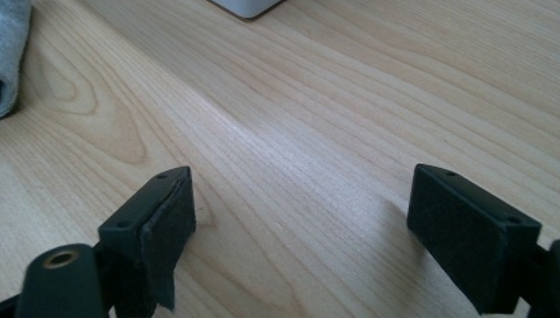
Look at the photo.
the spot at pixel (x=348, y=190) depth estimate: 10.8 centimetres.
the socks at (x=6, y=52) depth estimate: 12.6 centimetres.
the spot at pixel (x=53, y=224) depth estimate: 10.1 centimetres.
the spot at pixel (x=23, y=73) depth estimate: 13.5 centimetres.
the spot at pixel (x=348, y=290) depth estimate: 9.2 centimetres.
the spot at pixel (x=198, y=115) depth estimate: 12.4 centimetres.
